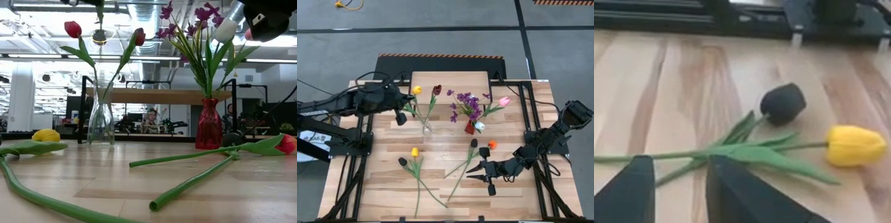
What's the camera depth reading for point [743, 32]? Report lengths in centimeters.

62.0

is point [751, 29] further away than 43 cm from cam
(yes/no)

yes

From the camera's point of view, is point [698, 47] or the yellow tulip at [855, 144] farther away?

point [698, 47]

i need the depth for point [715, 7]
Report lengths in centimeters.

60.1

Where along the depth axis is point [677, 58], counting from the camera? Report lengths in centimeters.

55.0

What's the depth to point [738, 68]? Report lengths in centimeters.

54.5

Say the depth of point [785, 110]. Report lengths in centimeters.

44.3

